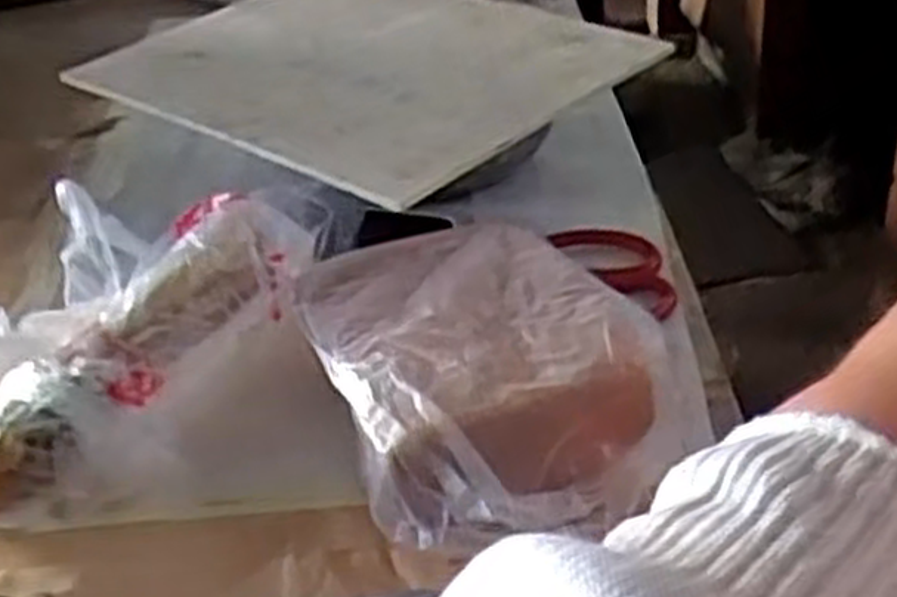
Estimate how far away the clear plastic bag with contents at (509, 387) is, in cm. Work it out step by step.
Edges: (317, 356), (670, 358)
True size ≈ 15.3 cm
Size in pixels = √((670 - 317)² + (358 - 356)²) = 353 px
Focal length ≈ 1160 px
Depth = focal length · true size / size in pixels = 1160 · 15.3 / 353 = 50.3 cm
